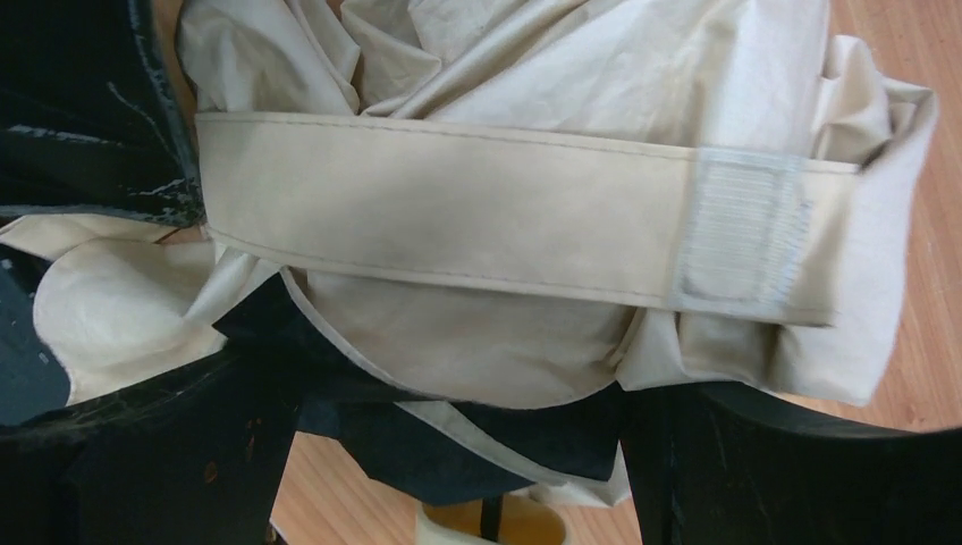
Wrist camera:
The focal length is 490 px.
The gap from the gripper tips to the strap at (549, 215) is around 0.074 m.
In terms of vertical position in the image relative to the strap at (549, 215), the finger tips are further down.
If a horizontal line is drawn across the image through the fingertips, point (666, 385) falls below it.
